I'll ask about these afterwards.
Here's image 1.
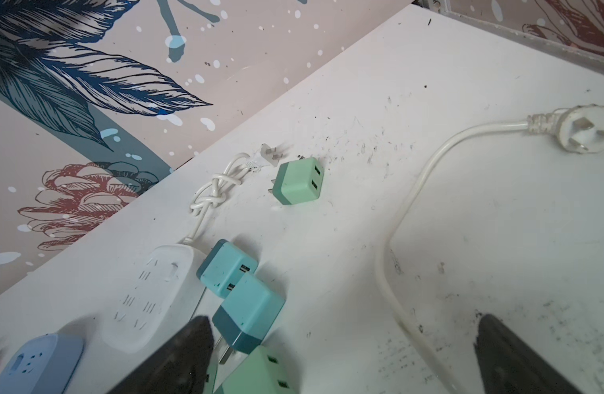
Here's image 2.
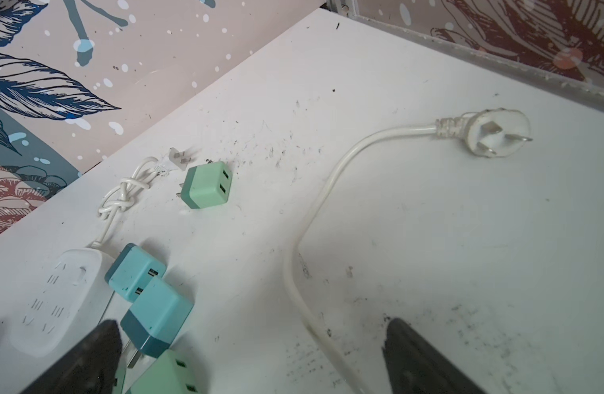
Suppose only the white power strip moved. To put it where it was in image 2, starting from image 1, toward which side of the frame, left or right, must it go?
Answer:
Left
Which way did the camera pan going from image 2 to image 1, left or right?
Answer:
Left
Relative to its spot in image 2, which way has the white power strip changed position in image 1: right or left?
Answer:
Right
